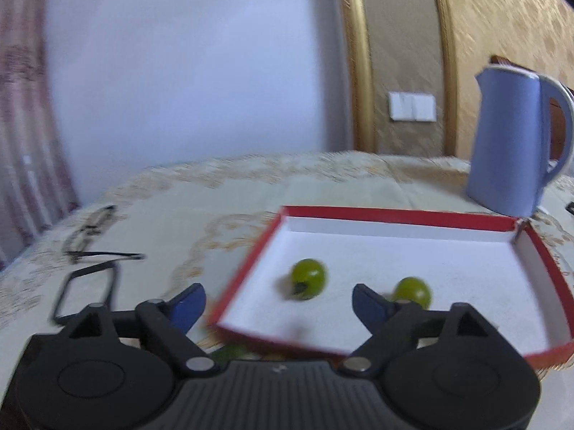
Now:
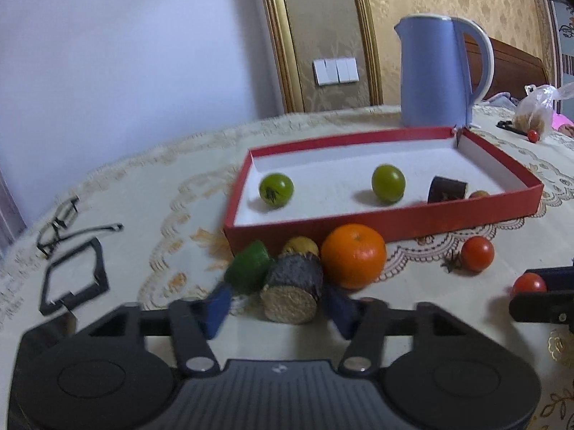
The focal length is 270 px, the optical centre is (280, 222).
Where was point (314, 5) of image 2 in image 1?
[396, 31]
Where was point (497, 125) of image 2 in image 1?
[567, 207]
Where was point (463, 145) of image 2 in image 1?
[521, 243]
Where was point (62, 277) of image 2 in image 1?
[78, 292]
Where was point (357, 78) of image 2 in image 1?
[433, 118]
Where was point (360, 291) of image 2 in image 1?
hidden
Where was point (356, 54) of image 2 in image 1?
[435, 91]
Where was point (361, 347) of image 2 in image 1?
on the gripper
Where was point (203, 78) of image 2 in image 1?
[273, 92]
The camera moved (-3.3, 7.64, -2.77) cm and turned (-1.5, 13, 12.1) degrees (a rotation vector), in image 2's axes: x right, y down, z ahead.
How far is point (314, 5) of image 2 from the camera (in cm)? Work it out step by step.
In image 1: (396, 31)
Lens distortion: too large to triangulate
Depth ≈ 70.7 cm
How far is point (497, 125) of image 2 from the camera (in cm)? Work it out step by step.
In image 1: (567, 207)
Lens distortion: too large to triangulate
Depth ≈ 43.8 cm
